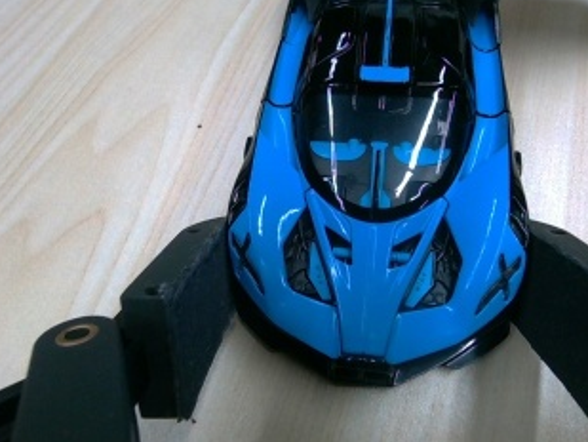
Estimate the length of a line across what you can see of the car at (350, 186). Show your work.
Actual size ≈ 6.0 cm
Edge pixels: (233, 186), (520, 186)
Size in pixels = 520 - 233 = 287 px
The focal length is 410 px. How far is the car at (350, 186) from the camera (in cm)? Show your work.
Distance from the camera = focal length × actual size / size in pixels = 410 × 6.0 / 287 = 8.6 cm
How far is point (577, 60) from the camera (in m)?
0.14
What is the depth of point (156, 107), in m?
0.14
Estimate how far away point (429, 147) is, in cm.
8.6
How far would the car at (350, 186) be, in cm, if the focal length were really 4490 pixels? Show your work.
Distance from the camera = focal length × actual size / size in pixels = 4490 × 6.0 / 287 = 93.9 cm
